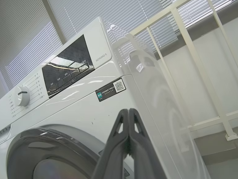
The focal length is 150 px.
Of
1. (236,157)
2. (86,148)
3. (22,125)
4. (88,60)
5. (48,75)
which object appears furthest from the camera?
(236,157)

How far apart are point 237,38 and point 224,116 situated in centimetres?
50.9

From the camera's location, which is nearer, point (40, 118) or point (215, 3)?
point (40, 118)

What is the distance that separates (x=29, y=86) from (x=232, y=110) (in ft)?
3.87

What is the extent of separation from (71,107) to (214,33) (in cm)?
107.0

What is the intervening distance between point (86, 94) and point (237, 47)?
1.06 m

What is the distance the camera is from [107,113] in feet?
0.96

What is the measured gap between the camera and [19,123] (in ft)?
1.43

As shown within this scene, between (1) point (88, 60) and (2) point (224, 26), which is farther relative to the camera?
(2) point (224, 26)

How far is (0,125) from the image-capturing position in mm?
484

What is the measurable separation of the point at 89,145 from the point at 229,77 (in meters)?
1.08

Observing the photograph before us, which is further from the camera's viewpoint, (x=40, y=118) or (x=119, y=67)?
(x=40, y=118)

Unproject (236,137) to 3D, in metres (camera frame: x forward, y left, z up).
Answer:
(0.968, -0.799, -0.325)

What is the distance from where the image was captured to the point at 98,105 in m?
0.30

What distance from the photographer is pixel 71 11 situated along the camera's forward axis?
1.34 m

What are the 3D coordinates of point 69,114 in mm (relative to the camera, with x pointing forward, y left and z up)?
(340, 113, -57)

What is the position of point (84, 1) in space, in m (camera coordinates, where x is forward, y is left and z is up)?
(1.305, 0.289, 0.724)

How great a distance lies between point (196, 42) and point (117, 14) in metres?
0.62

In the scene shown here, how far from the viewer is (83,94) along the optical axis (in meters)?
0.32

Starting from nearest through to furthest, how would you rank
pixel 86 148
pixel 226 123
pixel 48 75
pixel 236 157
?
pixel 86 148
pixel 48 75
pixel 236 157
pixel 226 123

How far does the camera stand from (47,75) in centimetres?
37.2

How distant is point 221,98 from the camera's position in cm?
101.4

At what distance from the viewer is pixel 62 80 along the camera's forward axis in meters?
0.35
